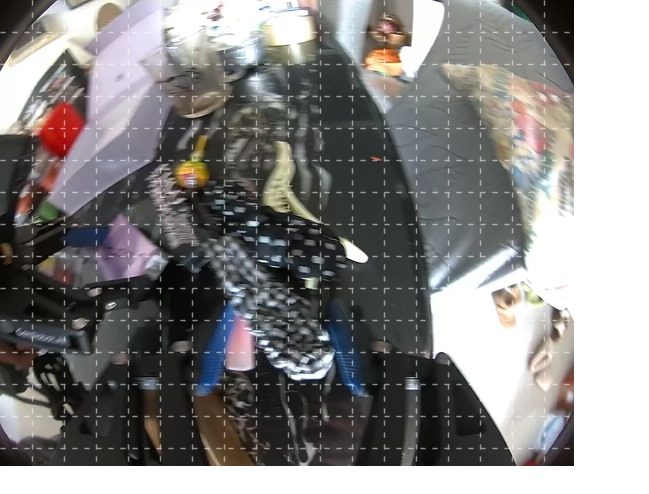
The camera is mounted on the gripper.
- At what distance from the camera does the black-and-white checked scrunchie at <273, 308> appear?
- ~11.0cm.
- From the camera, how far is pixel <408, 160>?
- ~31.8cm.
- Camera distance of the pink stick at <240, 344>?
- ~12.0cm.
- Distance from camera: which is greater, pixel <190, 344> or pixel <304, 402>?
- Pixel <304, 402>.
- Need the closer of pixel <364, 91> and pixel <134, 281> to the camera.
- Pixel <134, 281>.
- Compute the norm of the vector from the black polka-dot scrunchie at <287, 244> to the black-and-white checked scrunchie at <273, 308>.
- ~3.4cm.
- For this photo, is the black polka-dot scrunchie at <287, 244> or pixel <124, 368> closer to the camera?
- Pixel <124, 368>.
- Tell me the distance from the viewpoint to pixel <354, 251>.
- ~12.0cm.
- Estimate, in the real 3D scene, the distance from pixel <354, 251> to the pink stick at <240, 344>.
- ~8.6cm.
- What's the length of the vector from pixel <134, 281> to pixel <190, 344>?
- ~7.3cm.
